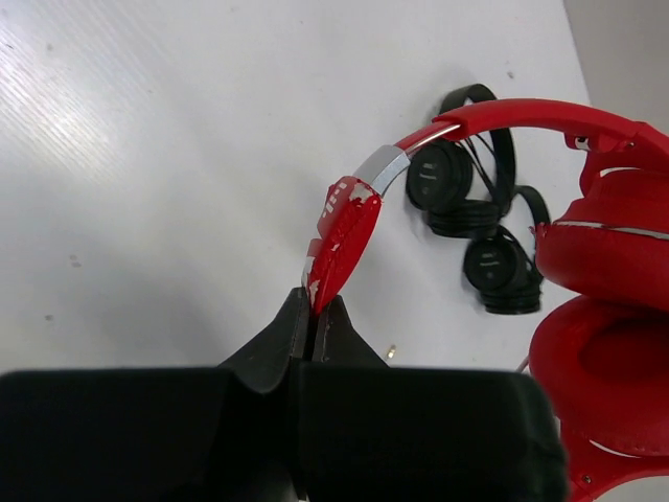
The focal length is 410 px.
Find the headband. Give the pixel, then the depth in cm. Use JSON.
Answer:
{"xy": [340, 241], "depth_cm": 12.4}

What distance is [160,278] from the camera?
30.4cm

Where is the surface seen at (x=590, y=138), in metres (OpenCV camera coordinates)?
(0.089, -0.040, 0.141)

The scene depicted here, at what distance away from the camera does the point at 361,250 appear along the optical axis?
0.129m

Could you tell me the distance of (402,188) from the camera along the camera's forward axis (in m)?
0.426

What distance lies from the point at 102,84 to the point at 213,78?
0.245ft

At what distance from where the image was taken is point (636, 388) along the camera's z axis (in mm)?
157

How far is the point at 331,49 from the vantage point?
0.353 metres

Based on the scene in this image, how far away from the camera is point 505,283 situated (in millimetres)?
460

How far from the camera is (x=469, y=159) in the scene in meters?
0.386

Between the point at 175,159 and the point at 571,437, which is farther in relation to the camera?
the point at 175,159

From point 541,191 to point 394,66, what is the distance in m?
0.310

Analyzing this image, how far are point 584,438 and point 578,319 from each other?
0.057 meters

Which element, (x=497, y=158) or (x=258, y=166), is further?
(x=497, y=158)

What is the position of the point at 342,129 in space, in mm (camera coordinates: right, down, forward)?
(7, -114, 372)

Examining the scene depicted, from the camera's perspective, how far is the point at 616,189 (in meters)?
0.153

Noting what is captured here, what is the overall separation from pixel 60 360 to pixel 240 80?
9.38 inches

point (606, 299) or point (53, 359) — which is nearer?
point (606, 299)
